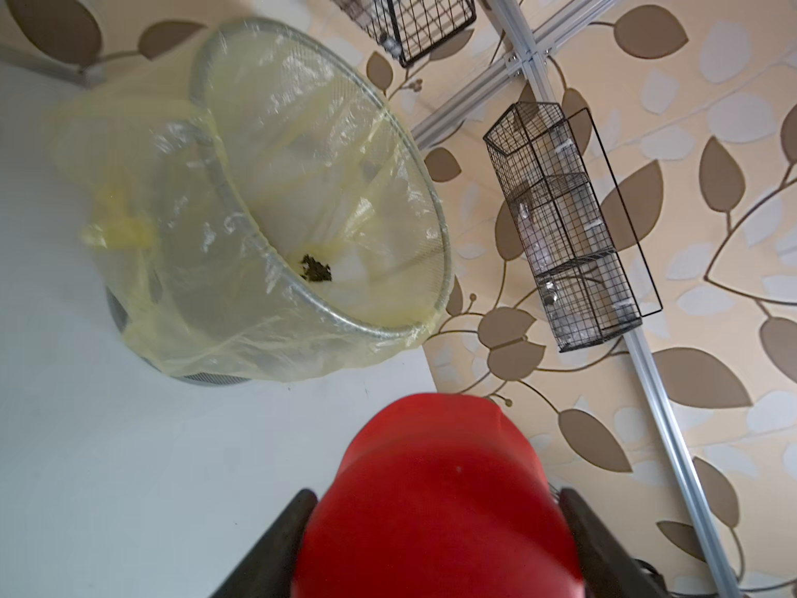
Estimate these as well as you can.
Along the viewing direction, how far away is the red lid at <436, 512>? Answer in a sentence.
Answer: Looking through the camera, the red lid at <436, 512> is about 2.9 inches away.
